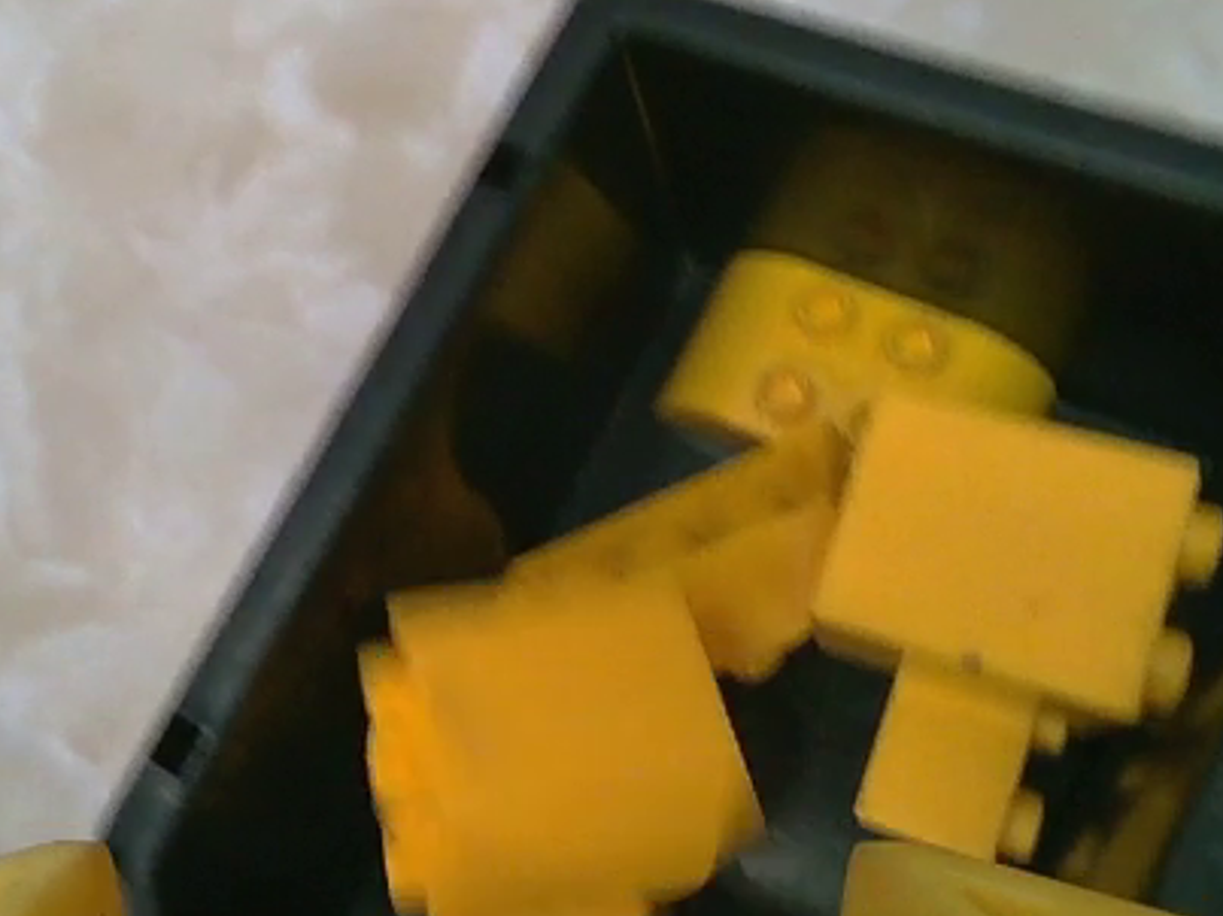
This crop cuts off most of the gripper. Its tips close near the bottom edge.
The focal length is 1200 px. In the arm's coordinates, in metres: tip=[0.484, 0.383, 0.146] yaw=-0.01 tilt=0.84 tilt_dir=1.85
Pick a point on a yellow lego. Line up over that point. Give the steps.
Yellow lego: pixel (550, 750)
Going straight down, the gripper lands at: (643, 892)
Offset right in the image ~ -0.009 m
Offset up in the image ~ 0.018 m
Image right, in the arm's axes = (cos(yaw), sin(yaw)) = (cos(-0.01), sin(-0.01)) = (1.000, -0.010)
Image up, in the arm's axes = (-sin(yaw), cos(yaw)) = (0.010, 1.000)
Move = offset right * image right + offset up * image up = -0.009 * (1.000, -0.010) + 0.018 * (0.010, 1.000) = (-0.009, 0.018) m
Target = tip + move = (0.484, 0.383) + (-0.009, 0.018) = (0.475, 0.401) m
Length of the move = sqrt((-0.009)**2 + 0.018**2) = 0.02012 m
Lined up to begin with (within 0.02 m)? 0.02012 >= 0.02, so no
